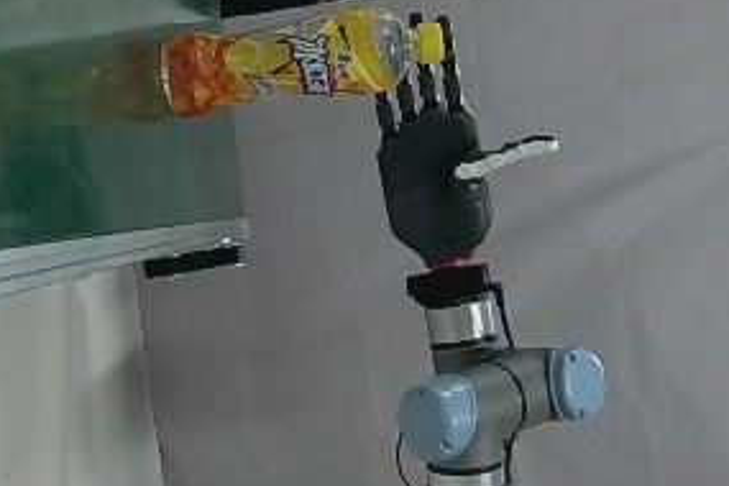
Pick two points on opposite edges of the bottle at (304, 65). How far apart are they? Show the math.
True span ≈ 6.0 cm
Edges: (299, 22), (308, 93)
Apparent span = √((308 - 299)² + (93 - 22)²) = 72 px
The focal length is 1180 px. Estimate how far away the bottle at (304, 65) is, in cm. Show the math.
Distance from the camera = focal length · true span / apparent span = 1180 · 6.0 / 72 = 98.3 cm
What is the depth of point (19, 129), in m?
0.523
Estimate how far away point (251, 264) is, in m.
1.598
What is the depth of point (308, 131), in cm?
157.7
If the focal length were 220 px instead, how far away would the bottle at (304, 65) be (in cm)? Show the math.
Distance from the camera = focal length · true span / apparent span = 220 · 6.0 / 72 = 18.3 cm
